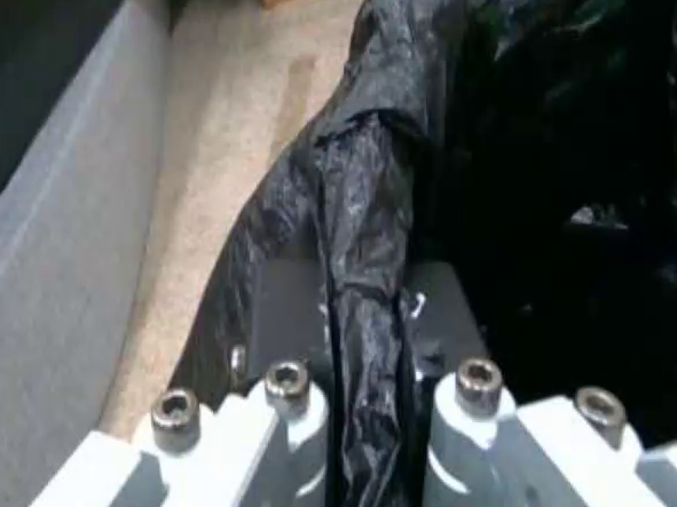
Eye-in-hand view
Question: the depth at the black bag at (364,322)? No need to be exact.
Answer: approx. 4 inches

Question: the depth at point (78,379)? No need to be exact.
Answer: approx. 21 inches

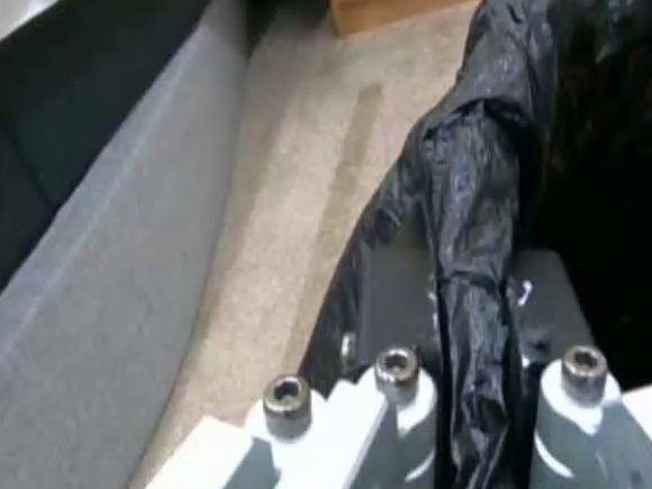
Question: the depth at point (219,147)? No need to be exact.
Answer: approx. 34 inches

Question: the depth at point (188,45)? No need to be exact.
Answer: approx. 31 inches

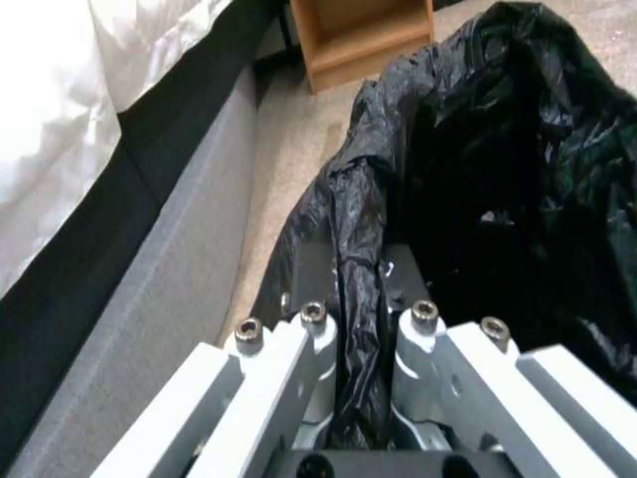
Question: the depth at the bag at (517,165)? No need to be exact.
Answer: approx. 7 inches

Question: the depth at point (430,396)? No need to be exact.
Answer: approx. 4 inches

